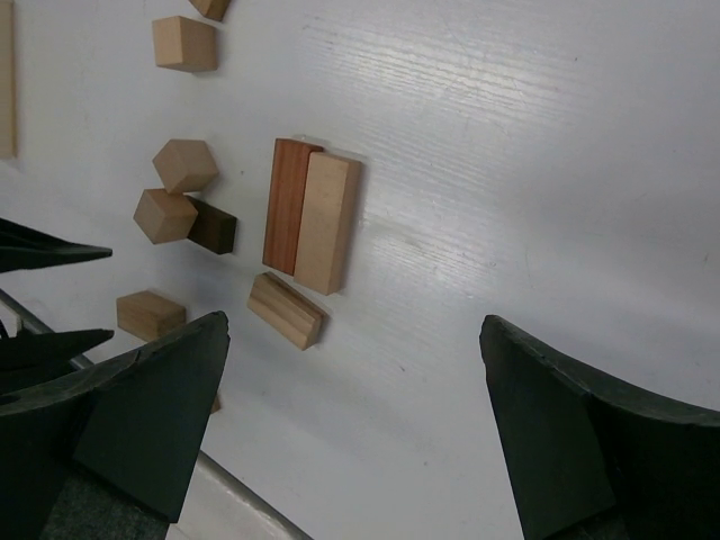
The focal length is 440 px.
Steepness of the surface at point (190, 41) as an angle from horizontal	87 degrees
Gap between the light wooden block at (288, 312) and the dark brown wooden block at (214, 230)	3.8 centimetres
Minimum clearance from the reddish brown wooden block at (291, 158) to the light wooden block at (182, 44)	8.2 centimetres
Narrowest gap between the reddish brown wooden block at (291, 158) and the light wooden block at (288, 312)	1.0 centimetres
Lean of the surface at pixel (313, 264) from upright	89 degrees
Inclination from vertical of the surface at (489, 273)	90 degrees
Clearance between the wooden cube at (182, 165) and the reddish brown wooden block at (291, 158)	6.2 centimetres
